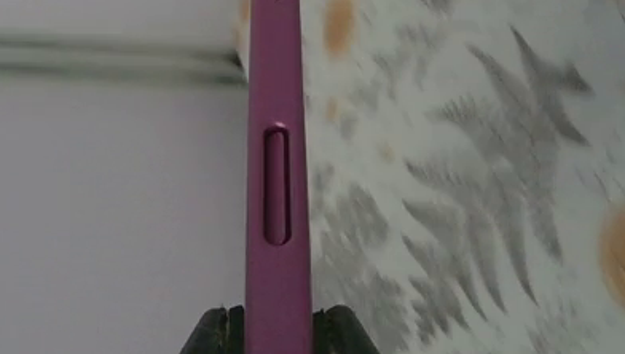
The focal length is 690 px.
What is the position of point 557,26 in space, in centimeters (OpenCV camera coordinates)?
(9.4, -5.8, 26.6)

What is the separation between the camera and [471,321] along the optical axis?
317 millimetres

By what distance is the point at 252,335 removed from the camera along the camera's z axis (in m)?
0.081

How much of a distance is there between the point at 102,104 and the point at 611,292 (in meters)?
0.422

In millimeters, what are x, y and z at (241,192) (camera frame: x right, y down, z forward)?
(-57, 11, 547)

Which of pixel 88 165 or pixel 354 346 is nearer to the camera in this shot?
pixel 354 346

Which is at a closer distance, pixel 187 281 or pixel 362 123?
pixel 362 123

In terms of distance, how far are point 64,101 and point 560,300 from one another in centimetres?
41.2

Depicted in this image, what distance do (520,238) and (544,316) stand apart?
0.101 feet

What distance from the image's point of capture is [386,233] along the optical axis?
37.6 centimetres

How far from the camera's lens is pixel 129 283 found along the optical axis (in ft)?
1.518

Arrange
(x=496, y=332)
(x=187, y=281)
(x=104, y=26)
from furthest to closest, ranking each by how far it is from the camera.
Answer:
(x=104, y=26) > (x=187, y=281) > (x=496, y=332)

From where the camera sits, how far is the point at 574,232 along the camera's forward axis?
0.264m

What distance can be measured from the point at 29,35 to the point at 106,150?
12.4 centimetres

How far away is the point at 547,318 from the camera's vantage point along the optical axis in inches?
10.91

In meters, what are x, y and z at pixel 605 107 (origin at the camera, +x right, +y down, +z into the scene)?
(0.103, -0.025, 0.250)

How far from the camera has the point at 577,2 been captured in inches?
10.14

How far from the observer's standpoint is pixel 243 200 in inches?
21.39

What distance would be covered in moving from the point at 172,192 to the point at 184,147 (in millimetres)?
50

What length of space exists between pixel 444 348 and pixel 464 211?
0.217 feet

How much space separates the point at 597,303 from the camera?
25.7 centimetres

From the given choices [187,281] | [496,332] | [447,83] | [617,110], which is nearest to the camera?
[617,110]

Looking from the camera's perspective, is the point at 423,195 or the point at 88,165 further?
the point at 88,165
